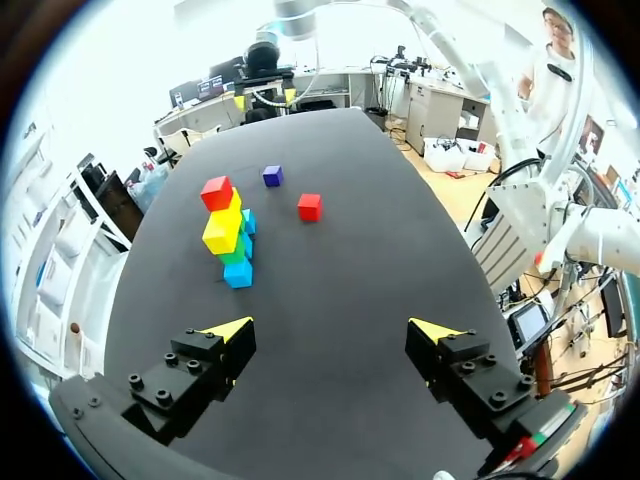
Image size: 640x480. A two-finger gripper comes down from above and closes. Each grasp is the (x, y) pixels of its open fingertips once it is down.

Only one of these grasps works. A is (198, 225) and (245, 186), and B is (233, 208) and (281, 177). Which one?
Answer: A

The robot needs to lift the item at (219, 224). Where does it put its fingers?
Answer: [[197, 215], [245, 206]]

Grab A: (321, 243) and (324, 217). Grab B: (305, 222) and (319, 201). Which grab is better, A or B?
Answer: B

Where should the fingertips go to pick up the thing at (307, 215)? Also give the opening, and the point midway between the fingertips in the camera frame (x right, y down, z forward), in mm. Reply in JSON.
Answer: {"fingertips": [[295, 209], [327, 212]], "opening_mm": 53, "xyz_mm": [-31, -55, 342]}

